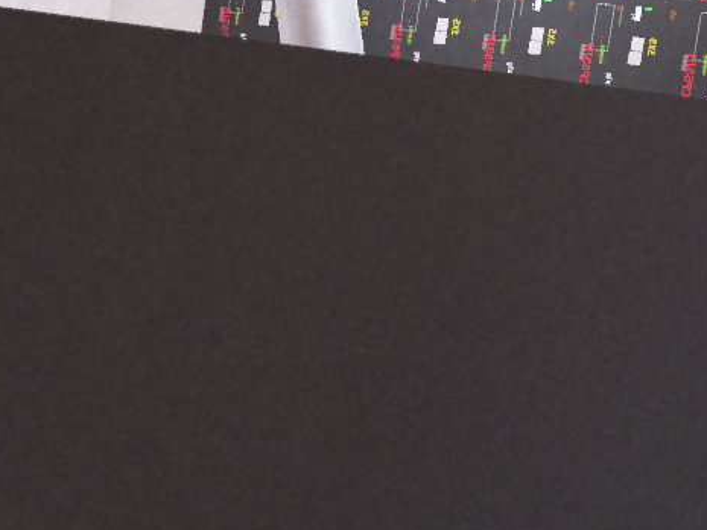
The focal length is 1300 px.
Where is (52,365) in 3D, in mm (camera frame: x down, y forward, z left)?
(29, 381, 88)

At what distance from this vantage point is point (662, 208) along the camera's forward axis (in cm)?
35.1

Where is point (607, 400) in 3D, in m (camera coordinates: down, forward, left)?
(0.037, 0.355, -0.069)

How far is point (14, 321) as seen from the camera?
382mm

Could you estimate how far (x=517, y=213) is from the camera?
35.7cm

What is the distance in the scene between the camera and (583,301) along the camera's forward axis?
35.5 centimetres

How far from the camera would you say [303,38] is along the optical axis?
0.830 metres

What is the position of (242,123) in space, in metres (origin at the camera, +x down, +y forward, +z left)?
(-0.040, 0.369, 0.031)

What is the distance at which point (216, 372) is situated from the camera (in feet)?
1.224

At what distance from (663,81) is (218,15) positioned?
0.379 metres

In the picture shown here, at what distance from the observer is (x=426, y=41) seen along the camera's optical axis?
1046mm

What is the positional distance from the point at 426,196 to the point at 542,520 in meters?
0.095

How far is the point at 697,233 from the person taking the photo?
1.146ft

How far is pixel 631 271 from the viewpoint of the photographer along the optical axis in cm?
35.3

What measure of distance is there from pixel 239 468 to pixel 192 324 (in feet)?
0.144
